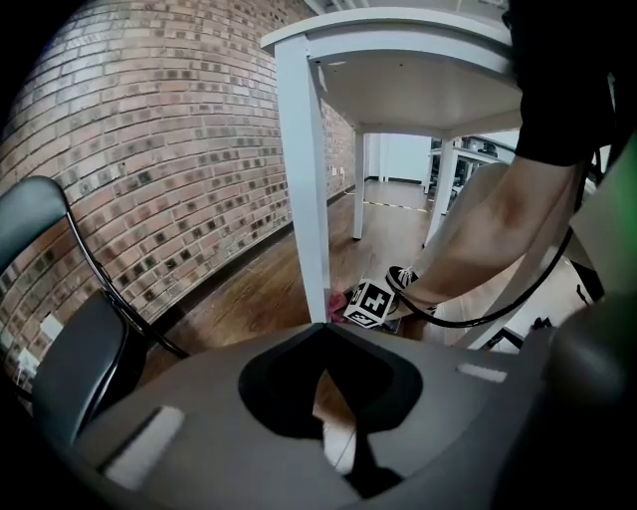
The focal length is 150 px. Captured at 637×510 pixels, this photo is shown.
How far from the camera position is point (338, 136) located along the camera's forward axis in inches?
64.95

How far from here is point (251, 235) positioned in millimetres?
889

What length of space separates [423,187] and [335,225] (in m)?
2.618

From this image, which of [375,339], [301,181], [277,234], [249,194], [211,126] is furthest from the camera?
[277,234]

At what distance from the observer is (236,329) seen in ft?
1.752

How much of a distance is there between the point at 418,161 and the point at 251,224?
355.3 centimetres

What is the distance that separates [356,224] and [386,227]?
36.7 cm

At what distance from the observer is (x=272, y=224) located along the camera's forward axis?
103.9 cm

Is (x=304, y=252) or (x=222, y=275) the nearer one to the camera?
(x=304, y=252)

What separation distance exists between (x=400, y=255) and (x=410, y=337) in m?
0.535

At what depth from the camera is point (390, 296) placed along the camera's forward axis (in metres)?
0.279

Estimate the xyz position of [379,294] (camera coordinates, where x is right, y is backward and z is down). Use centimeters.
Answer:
(11.3, -27.9, 8.9)

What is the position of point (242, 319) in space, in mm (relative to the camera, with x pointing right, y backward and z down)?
(-344, -576, 304)

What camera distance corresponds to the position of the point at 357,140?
0.740 metres

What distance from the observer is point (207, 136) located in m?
0.497

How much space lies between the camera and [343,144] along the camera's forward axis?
1.822 meters

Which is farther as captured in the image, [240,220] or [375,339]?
[240,220]
